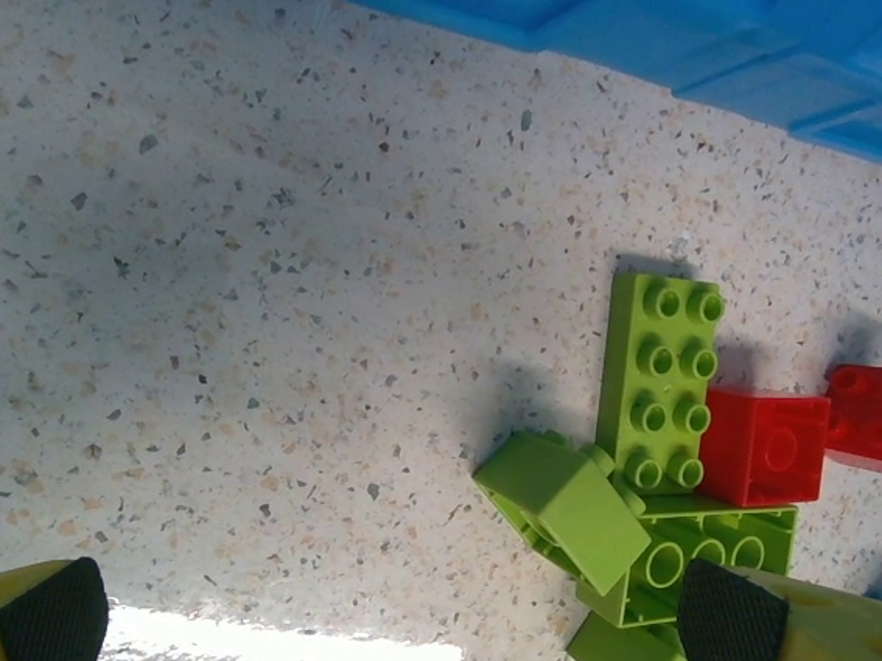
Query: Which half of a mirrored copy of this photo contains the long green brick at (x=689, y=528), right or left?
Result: left
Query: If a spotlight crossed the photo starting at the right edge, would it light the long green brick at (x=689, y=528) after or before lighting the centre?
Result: before
